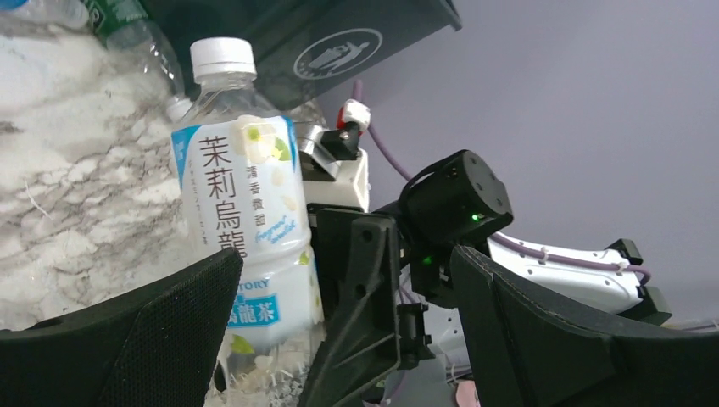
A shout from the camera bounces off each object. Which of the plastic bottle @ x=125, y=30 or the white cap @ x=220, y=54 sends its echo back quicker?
the white cap
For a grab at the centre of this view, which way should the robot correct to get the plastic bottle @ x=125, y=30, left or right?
left
